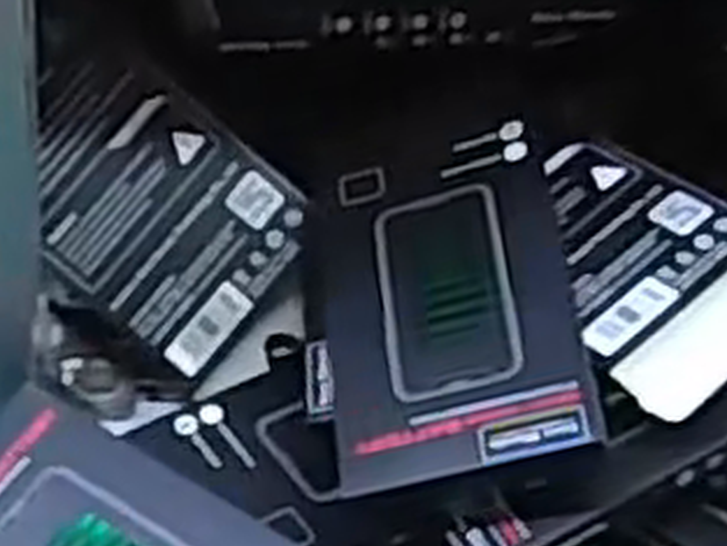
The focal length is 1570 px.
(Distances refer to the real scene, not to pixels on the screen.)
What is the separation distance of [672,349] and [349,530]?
0.380ft

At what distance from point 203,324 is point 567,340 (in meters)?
0.133

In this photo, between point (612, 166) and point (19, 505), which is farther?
point (612, 166)

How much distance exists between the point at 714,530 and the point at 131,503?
0.598 ft

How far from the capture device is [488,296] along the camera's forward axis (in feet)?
1.583

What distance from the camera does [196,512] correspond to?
47.5 centimetres

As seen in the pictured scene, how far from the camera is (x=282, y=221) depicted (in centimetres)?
54.0

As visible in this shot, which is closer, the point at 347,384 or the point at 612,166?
the point at 347,384

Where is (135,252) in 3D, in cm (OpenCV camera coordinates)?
(-7.8, -0.7, 53.4)

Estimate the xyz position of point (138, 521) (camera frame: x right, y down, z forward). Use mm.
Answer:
(-68, 76, 472)

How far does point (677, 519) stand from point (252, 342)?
0.491ft

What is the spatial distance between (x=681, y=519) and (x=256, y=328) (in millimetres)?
152

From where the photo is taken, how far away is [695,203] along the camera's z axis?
512 mm

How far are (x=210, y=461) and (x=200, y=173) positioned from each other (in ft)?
0.329

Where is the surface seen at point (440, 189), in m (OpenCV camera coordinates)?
(0.025, -0.027, 0.519)

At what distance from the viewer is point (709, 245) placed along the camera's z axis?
1.642 ft

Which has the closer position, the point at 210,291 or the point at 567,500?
the point at 567,500

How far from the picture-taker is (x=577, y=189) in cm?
52.6

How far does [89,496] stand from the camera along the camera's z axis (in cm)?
47.7

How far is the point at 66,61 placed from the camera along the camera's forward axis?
538mm

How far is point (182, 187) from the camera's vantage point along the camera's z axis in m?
0.536
